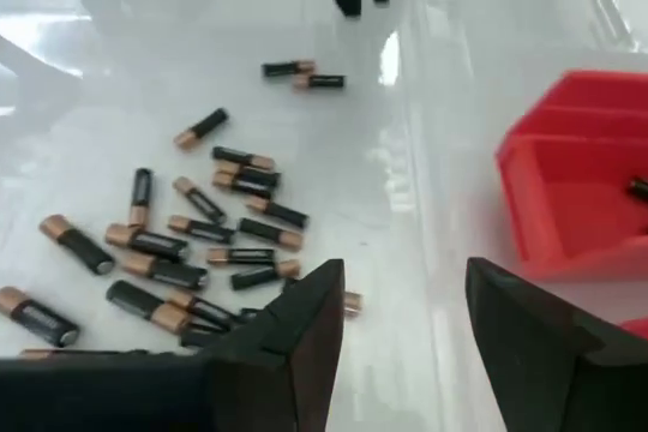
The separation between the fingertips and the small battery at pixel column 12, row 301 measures 23.8 cm.
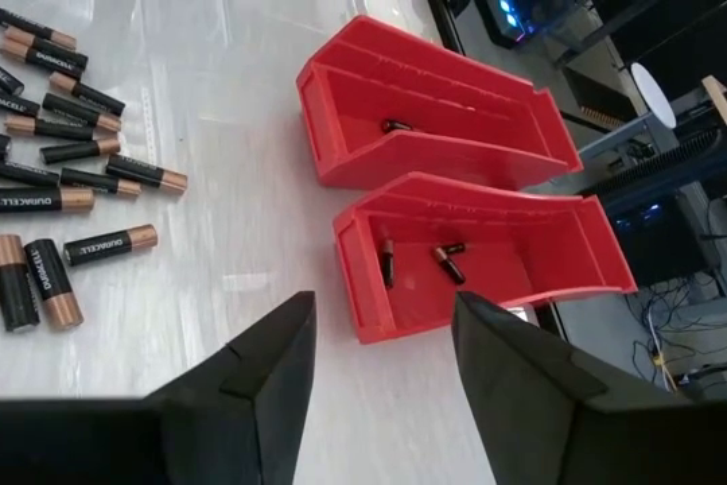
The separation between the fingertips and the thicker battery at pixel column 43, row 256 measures 20.5 cm.
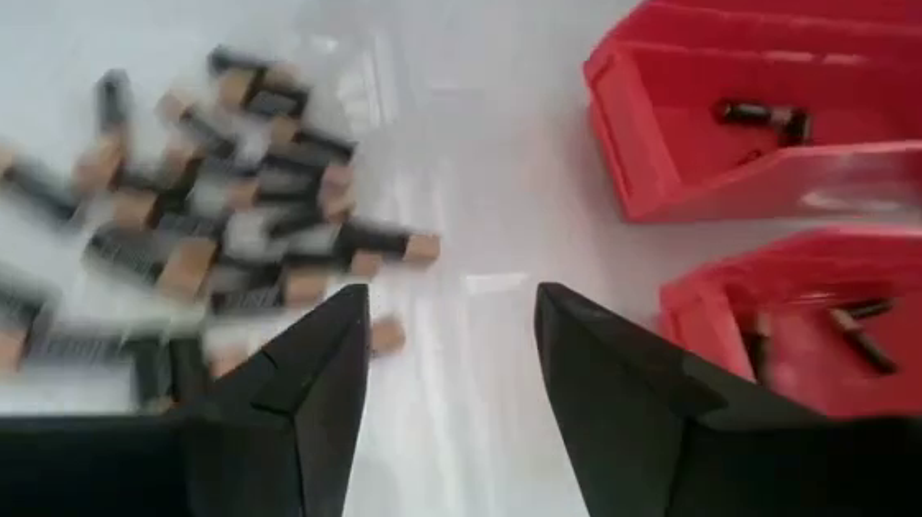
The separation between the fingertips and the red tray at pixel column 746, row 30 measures 27.9 cm.
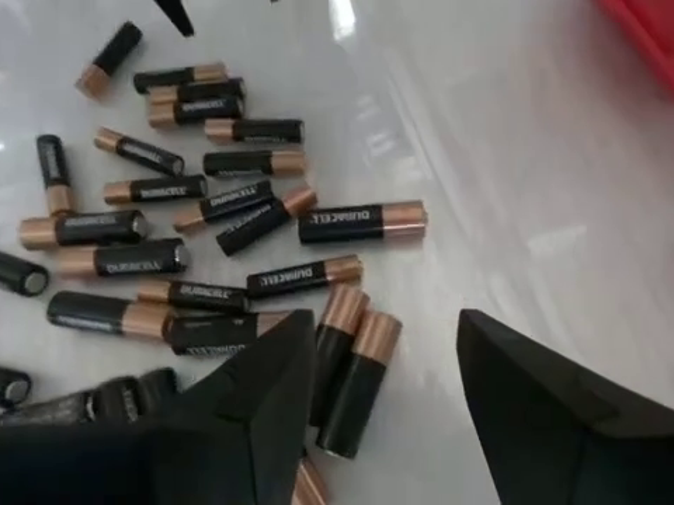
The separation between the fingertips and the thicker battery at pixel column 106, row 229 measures 13.2 cm.
